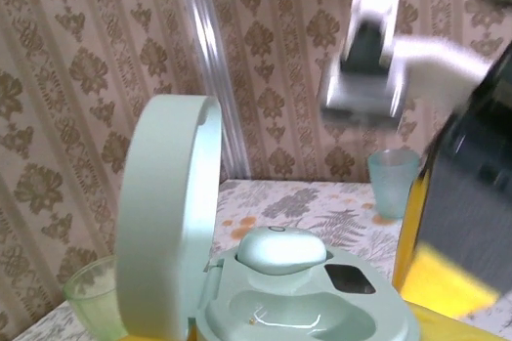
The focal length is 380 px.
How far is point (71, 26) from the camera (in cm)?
56.4
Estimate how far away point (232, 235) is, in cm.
64.6
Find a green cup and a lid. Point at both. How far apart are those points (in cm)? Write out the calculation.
Green cup: at (91, 287), depth: about 44.0 cm
Lid: at (169, 194), depth: about 4.9 cm
Difference in the image plane: about 25.5 cm
Depth difference = 44.0 - 4.9 = 39.1 cm
Straight-line distance = sqrt(difference in the image plane^2 + depth difference^2) = sqrt(25.5^2 + 39.1^2) = 46.7 cm
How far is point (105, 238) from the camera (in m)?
0.624
